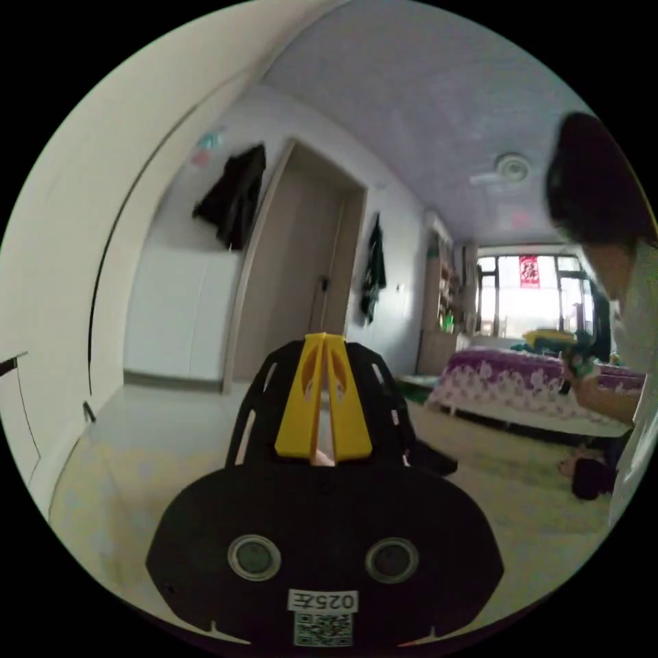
Determine whether the point at (458, 439) is positioned at a distance of less than 0.5m from the camera. Format: JSON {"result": false}
Seen from the camera, which is farther off, the point at (384, 319) or the point at (439, 340)? Format: JSON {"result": "point at (439, 340)"}
What is the depth value of the point at (400, 185), in m? Format: JSON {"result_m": 2.45}
What is the direct line distance between the point at (440, 242) and the point at (400, 185), in m? Format: JSON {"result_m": 1.26}
Tell me how far into the scene the point at (469, 266) sits, measured from the camera. (in m) Format: JSON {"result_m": 3.36}
how far is the point at (469, 266) from the point at (445, 226) in real life
(in m) Format: JSON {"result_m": 0.99}
Tell me the distance between the camera and the point at (440, 242). (in m) Format: JSON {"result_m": 2.98}
How far does the point at (445, 226) lie from the point of view of this shot, in m? Format: JSON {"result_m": 3.14}
